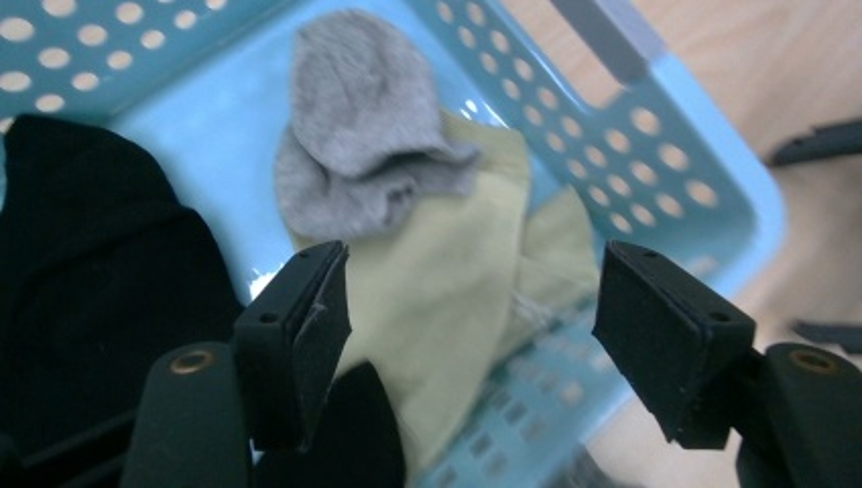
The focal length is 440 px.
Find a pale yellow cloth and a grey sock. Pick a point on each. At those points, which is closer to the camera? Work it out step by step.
Pale yellow cloth: pixel (438, 275), depth: about 18.4 cm
Grey sock: pixel (366, 155), depth: about 16.3 cm
Depths: 16.3 < 18.4
Closer: grey sock
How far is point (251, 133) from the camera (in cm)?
19.5
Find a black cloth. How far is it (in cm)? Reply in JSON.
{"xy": [118, 291], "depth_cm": 16.3}
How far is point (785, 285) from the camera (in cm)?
22.2
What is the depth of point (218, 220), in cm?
18.9
